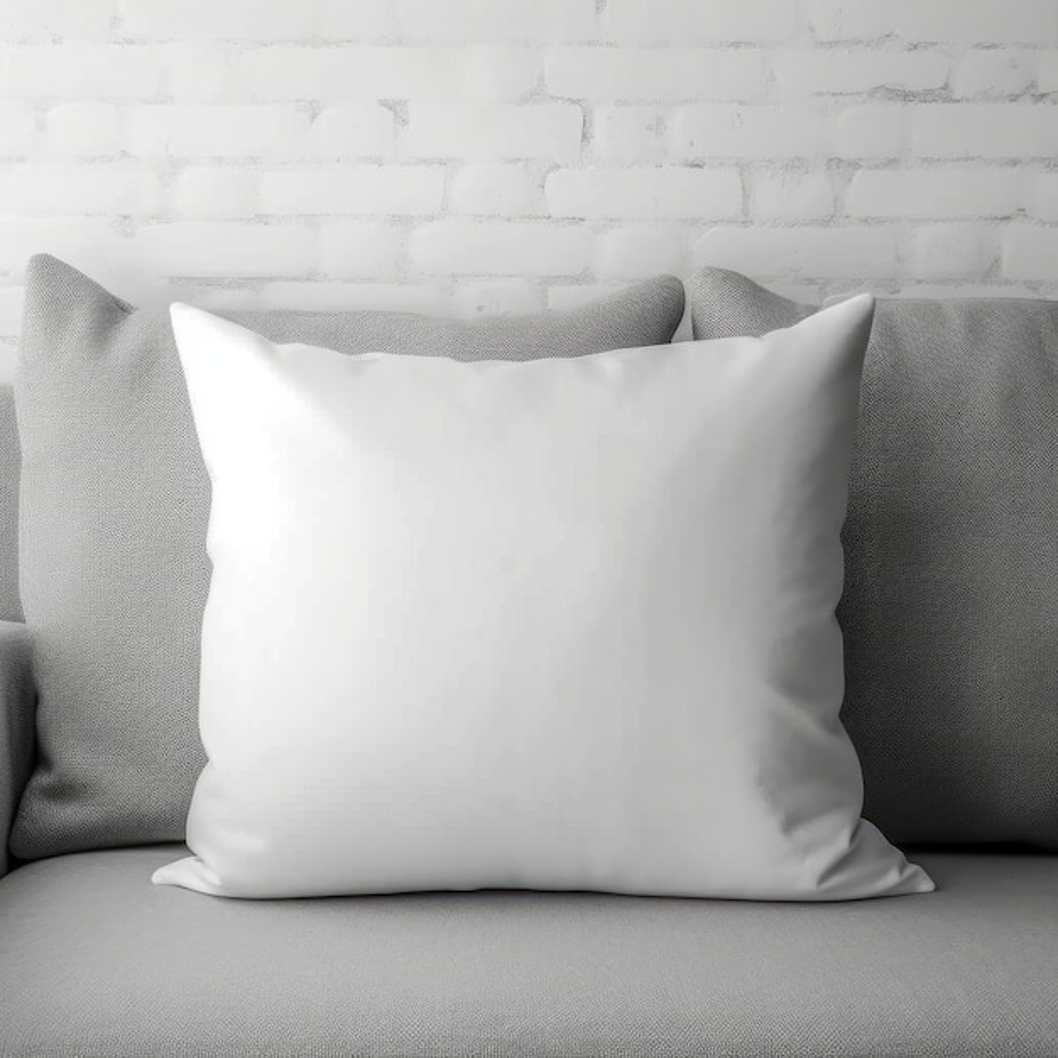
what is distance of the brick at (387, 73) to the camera 1.57 m
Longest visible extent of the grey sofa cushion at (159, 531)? 0.58 m
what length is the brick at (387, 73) 0.24 m
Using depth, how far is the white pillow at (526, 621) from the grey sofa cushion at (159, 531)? 0.30 m
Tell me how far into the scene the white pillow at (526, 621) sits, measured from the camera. 1.15 m
